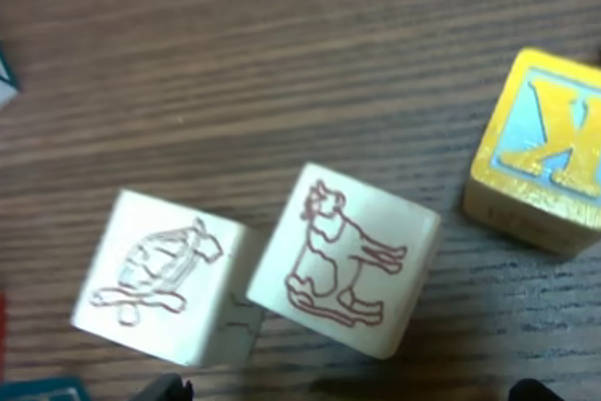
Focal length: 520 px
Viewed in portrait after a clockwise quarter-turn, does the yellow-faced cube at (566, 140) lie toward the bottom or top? bottom
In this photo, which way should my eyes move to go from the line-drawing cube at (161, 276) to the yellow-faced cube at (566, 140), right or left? right
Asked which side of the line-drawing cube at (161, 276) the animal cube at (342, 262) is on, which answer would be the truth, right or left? right
